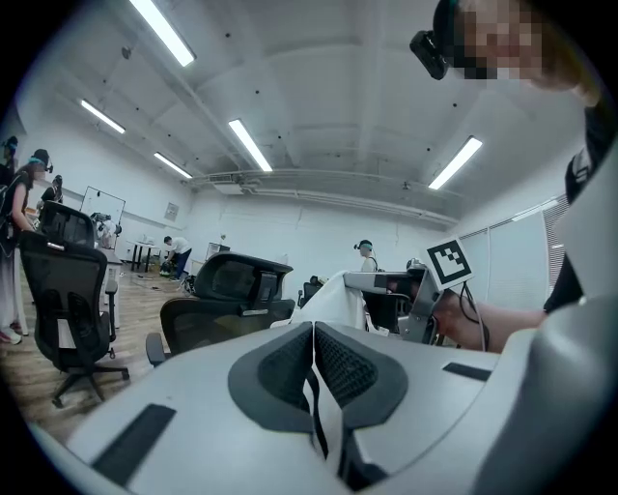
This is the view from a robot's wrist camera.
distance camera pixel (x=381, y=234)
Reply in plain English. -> Pixel (x=381, y=234) appears at a camera distance of 3.48 metres.
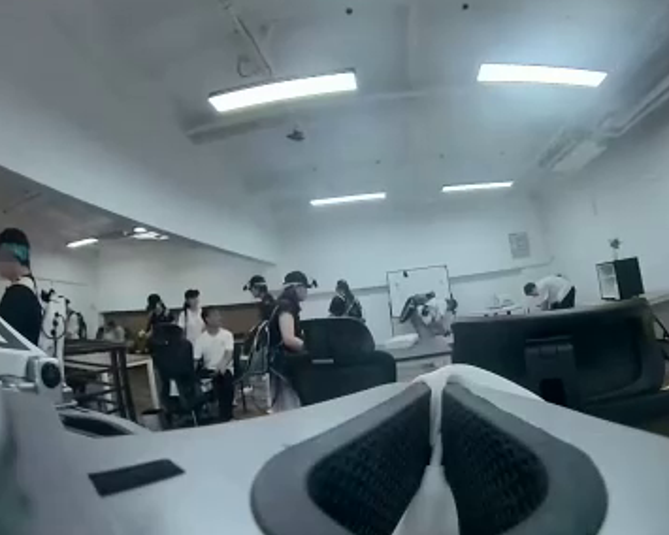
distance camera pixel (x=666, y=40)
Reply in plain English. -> Pixel (x=666, y=40) appears at a camera distance of 1.03 metres.
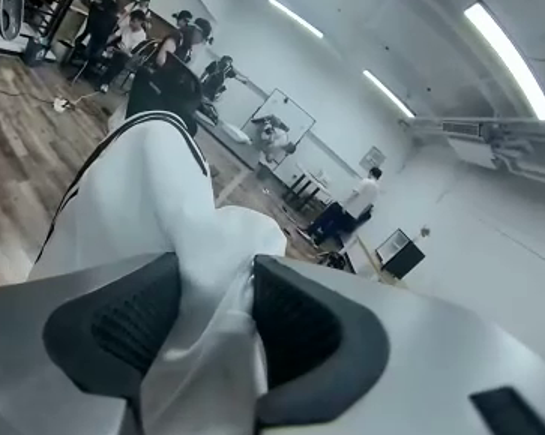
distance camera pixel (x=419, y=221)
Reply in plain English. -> Pixel (x=419, y=221) appears at a camera distance of 4.15 metres.
